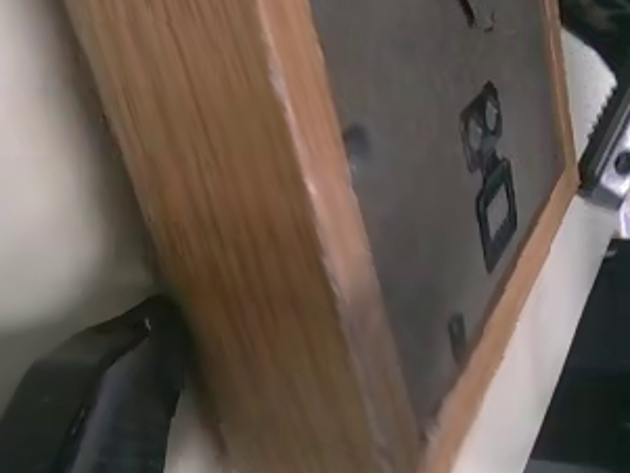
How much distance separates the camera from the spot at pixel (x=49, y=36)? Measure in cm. The spot at pixel (x=49, y=36) sits about 9.0 centimetres away.
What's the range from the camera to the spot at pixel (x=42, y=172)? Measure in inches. Somewhere near 3.5 inches.
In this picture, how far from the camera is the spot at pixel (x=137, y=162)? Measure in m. That's 0.090 metres.
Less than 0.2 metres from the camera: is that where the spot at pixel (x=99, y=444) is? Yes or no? yes
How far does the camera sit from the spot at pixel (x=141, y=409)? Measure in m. It's about 0.085 metres away.
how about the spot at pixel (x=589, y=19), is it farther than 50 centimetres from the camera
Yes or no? no
